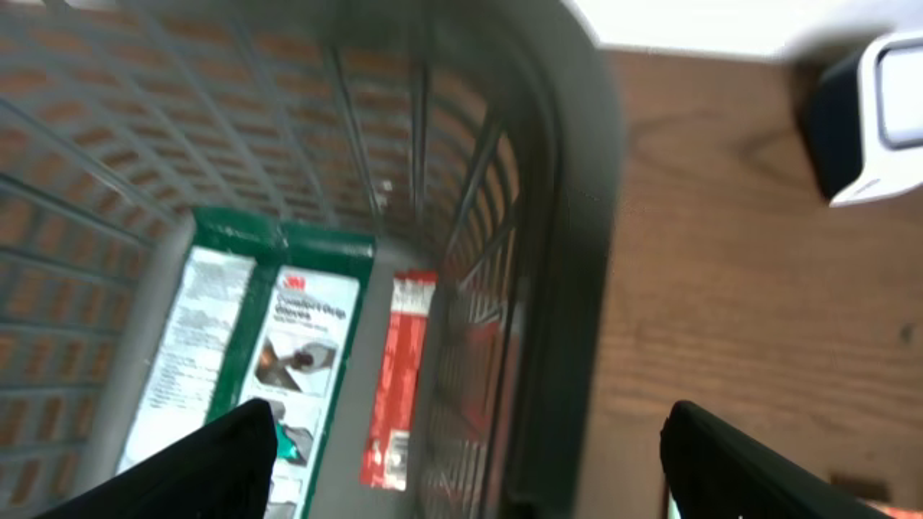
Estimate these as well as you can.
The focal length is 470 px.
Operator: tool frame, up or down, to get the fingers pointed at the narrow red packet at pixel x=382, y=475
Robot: down
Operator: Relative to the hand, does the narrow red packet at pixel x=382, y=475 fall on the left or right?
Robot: left
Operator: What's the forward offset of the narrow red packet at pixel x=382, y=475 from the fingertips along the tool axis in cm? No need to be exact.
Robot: 16
